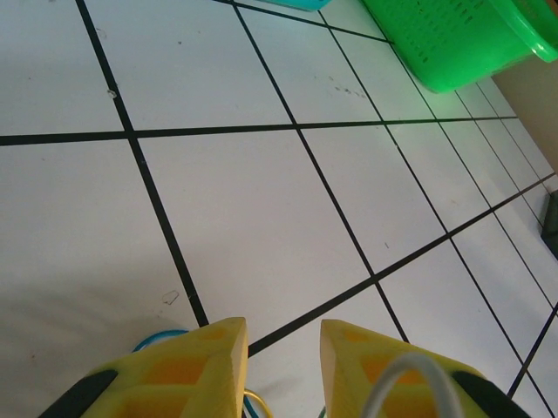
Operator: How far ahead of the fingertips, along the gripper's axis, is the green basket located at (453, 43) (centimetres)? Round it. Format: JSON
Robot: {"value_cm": 28}
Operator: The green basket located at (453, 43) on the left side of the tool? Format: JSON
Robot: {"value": false}
